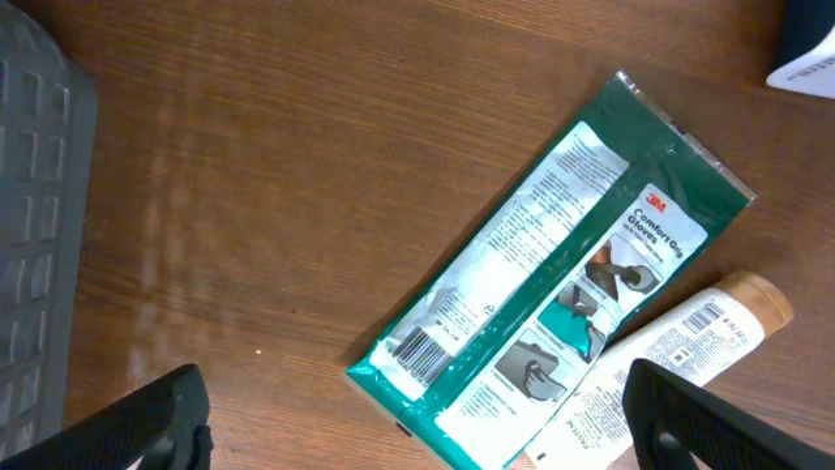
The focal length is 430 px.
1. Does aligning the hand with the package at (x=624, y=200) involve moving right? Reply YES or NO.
YES
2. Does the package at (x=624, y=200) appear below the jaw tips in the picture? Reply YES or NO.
NO.
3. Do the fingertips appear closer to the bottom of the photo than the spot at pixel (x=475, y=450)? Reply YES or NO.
NO.
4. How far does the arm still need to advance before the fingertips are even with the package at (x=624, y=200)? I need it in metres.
Close to 0.228 metres.
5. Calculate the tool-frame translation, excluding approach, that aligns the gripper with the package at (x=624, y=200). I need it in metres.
Go 0.155 metres to the right and 0.044 metres down.
